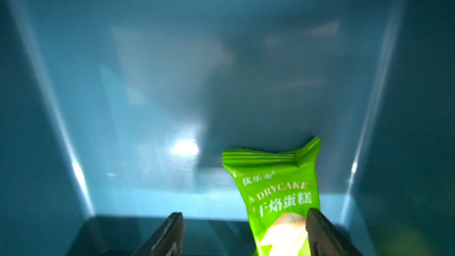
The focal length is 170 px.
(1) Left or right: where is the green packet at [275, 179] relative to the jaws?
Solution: right
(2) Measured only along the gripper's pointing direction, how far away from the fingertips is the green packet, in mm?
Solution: 9
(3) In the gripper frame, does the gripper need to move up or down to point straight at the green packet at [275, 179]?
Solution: up
